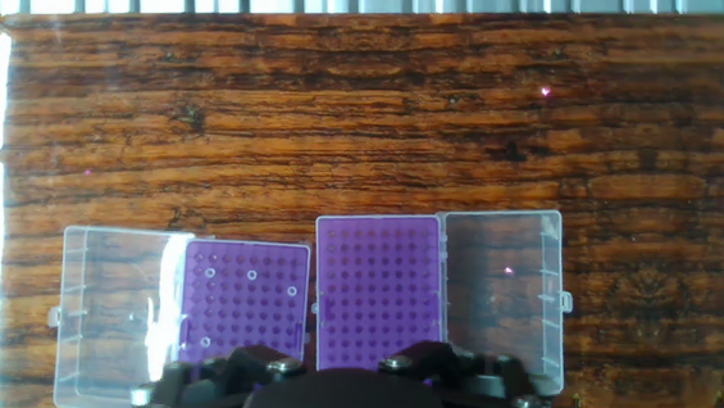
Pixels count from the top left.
pixel 230,13 z distance from camera - 42 cm.
the wooden table at 363,116 range from camera - 43 cm.
pixel 564,384 depth estimate - 43 cm.
distance camera to pixel 358,356 - 38 cm.
viewer distance to pixel 718,44 - 43 cm.
pixel 438,42 range from camera - 43 cm.
pixel 383,338 camera range - 38 cm.
